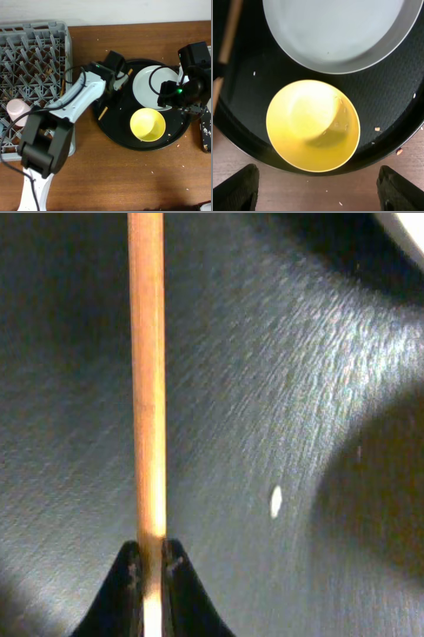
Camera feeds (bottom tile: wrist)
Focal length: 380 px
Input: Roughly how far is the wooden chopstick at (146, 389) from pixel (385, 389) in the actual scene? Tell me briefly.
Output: About 7.4 cm.
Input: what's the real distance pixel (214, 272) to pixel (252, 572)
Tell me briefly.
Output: Looks like 9.6 cm.
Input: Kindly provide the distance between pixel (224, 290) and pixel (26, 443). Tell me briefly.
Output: Close to 7.1 cm.
